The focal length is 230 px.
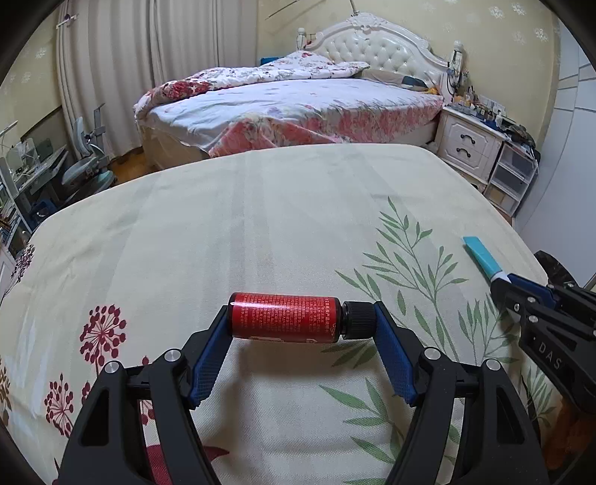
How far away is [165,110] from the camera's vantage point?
2.640ft

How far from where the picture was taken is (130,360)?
107 mm

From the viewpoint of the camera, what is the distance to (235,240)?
0.18 meters

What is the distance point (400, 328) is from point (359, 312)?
23 mm

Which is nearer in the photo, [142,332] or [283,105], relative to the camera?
[142,332]

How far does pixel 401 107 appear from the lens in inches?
34.34

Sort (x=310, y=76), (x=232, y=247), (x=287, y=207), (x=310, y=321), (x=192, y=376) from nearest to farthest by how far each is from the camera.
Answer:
(x=192, y=376) < (x=310, y=321) < (x=232, y=247) < (x=287, y=207) < (x=310, y=76)

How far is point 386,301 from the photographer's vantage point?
142mm

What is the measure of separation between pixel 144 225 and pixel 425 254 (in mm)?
268

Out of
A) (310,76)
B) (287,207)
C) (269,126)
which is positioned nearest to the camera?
(287,207)

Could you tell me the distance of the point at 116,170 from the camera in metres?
1.82

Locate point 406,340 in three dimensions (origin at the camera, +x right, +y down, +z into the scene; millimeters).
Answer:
(43, 39, 79)

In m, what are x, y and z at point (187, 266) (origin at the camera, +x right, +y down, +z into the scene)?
(-0.086, 0.018, 0.164)

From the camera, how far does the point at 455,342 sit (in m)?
0.12

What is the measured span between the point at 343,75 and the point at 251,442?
6.424 feet

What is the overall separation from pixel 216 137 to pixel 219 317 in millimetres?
463

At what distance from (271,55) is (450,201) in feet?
10.77

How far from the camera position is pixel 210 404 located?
0.10 meters

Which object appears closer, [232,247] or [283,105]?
[232,247]

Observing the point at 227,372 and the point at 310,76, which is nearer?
the point at 227,372

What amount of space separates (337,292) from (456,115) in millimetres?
1783

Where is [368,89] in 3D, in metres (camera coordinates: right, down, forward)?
(0.376, -0.835, 1.007)

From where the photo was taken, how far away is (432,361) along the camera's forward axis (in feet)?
0.21
